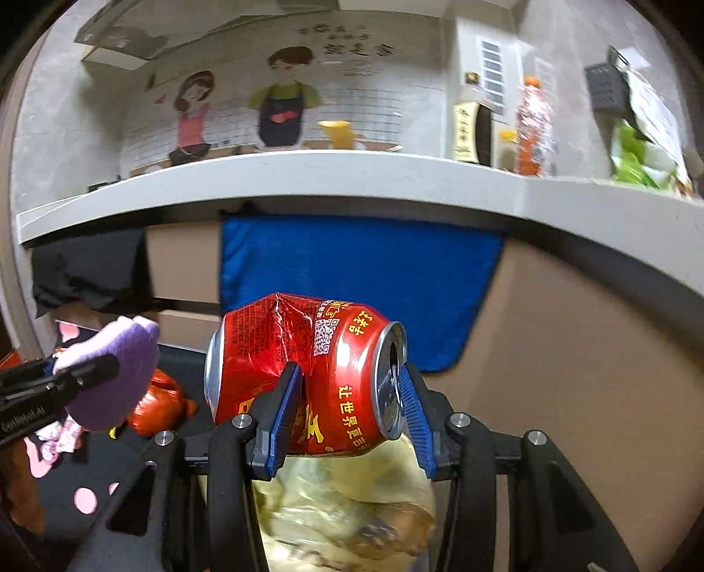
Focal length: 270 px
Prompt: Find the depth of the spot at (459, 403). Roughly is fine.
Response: Looks like 0.43 metres.

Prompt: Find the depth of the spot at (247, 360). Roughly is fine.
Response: Looks like 0.12 metres.

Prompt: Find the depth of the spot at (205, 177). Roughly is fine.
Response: Looks like 0.29 metres.

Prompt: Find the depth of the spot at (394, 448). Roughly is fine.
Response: Looks like 0.30 metres.

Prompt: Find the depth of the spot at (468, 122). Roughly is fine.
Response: Looks like 0.43 metres.

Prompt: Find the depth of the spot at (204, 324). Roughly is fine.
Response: Looks like 0.41 metres.

